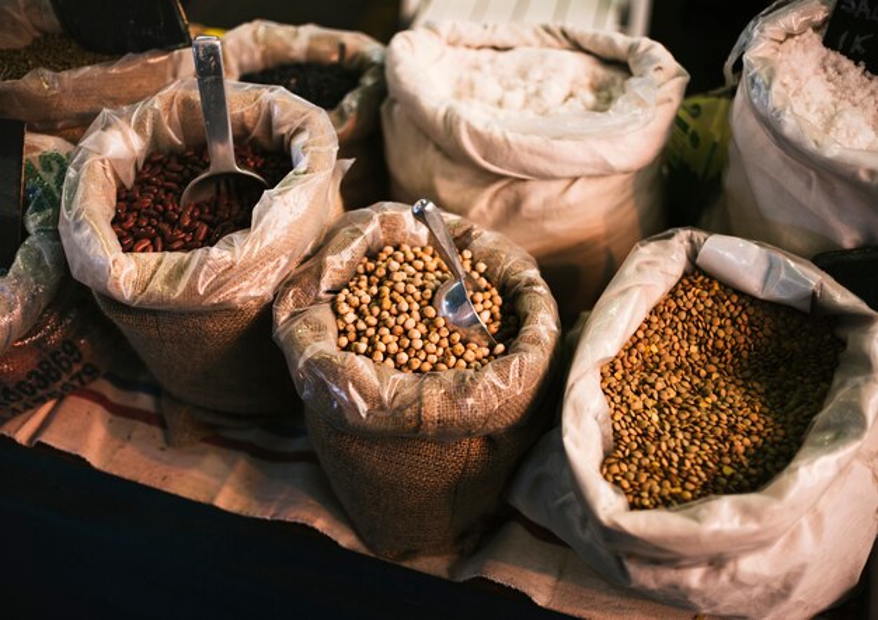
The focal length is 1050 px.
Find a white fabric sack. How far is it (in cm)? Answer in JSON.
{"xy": [536, 155], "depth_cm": 87.8}
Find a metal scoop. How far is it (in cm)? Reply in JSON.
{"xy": [216, 129], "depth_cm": 86.4}
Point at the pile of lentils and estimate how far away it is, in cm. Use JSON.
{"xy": [713, 393], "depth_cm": 81.2}
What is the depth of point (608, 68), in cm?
102.7
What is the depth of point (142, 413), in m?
0.979
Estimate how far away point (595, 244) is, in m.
0.961
